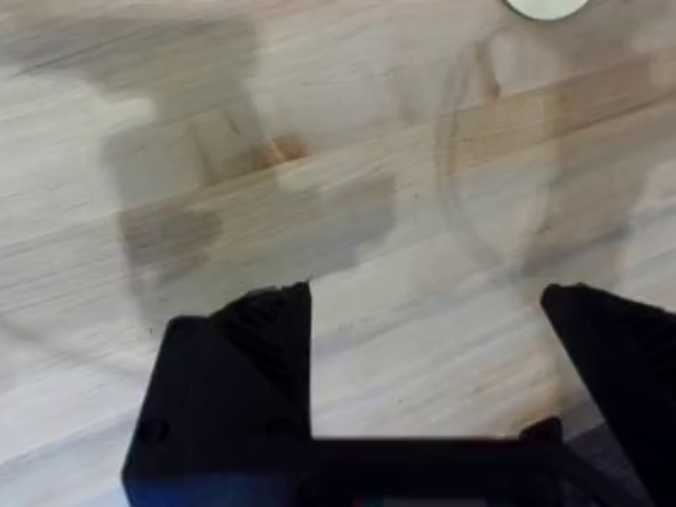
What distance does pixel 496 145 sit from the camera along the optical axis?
42.0 cm

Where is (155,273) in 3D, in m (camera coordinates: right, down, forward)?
(-0.124, 0.014, 0.344)

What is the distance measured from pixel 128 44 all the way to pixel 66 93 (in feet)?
0.15

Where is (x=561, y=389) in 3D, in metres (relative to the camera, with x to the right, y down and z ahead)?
(0.221, 0.135, 0.519)

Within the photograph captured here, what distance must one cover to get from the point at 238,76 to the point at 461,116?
17.4 cm

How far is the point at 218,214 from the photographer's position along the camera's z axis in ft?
1.15

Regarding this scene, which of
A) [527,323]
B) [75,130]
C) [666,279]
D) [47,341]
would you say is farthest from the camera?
[666,279]

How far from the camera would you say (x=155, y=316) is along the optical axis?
0.35m

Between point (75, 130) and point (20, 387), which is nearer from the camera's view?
point (75, 130)

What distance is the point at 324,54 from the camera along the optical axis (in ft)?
1.15

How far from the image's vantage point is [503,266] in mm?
454

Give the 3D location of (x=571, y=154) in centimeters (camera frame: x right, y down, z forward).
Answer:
(19.9, -8.5, 45.0)

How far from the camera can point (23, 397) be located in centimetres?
33.1

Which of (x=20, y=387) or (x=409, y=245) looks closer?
(x=20, y=387)

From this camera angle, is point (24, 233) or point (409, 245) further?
point (409, 245)

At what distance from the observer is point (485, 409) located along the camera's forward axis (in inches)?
19.25

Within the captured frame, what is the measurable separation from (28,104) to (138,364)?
0.18m

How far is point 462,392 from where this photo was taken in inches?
18.64

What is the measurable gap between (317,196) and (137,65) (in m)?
0.14

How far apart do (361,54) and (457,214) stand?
0.485 feet

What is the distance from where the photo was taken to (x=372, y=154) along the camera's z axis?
1.251 ft

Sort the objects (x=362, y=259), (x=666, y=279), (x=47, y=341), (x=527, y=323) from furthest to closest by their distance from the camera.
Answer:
(x=666, y=279) > (x=527, y=323) > (x=362, y=259) > (x=47, y=341)

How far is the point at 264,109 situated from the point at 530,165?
0.23 meters
